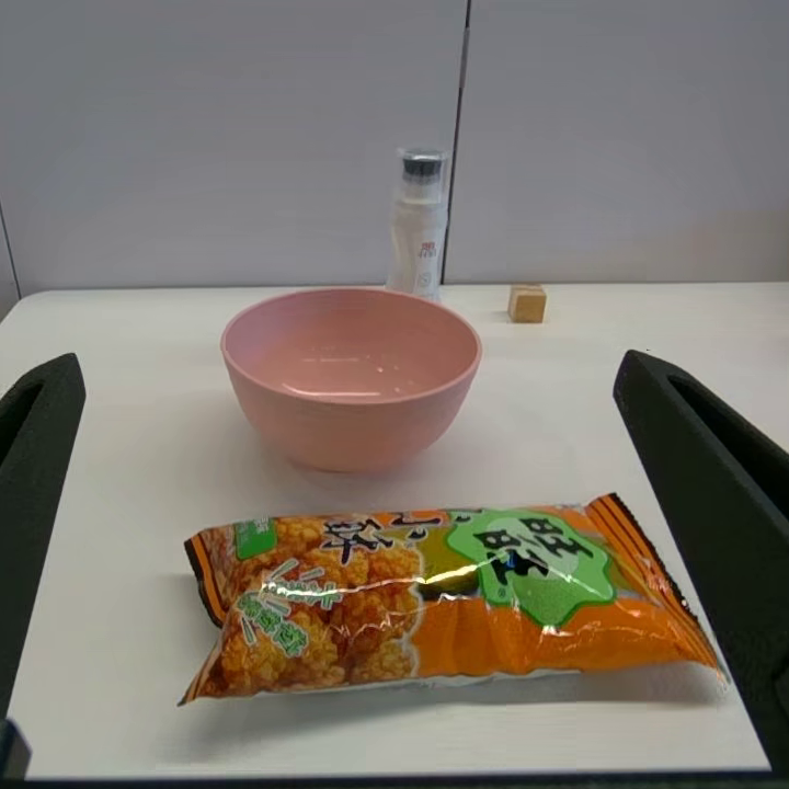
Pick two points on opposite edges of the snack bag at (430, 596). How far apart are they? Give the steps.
True size ≈ 20.5 cm
Endpoints: (208, 611), (672, 581)
Size in the image = √((672 − 208)² + (611 − 581)²) = 465 px
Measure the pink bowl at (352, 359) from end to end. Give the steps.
True size ≈ 12.8 cm
Endpoints: (230, 379), (471, 379)
Size in the image = 471 − 230 = 241 px
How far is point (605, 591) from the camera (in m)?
0.289
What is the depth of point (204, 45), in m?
0.568
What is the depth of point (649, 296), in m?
0.649
